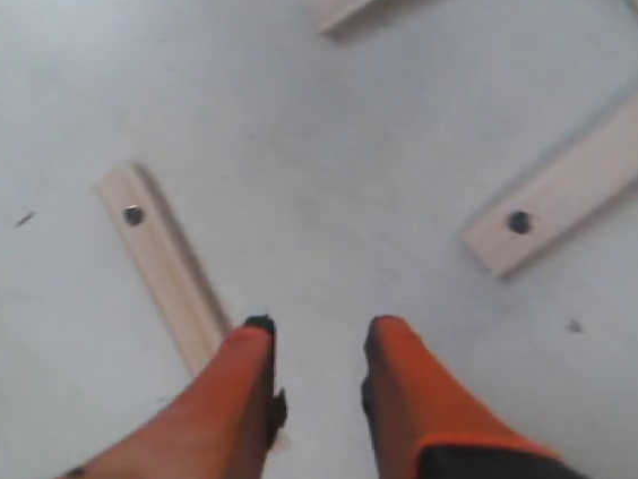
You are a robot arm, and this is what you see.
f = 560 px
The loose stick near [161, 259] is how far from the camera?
Roughly 21.2 centimeters

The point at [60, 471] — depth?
Roughly 23.1 centimeters

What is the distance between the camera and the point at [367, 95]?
Roughly 19.0 centimeters

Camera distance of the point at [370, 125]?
Roughly 19.1 centimeters

